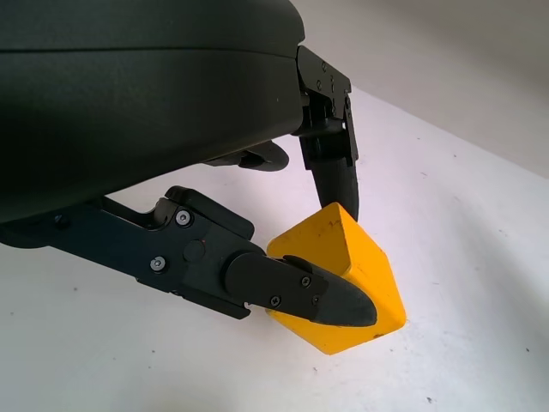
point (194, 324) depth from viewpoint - 8 inches.
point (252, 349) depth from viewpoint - 8 inches.
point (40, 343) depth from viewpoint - 6 inches.
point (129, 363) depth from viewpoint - 7 inches.
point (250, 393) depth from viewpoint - 7 inches.
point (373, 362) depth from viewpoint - 9 inches.
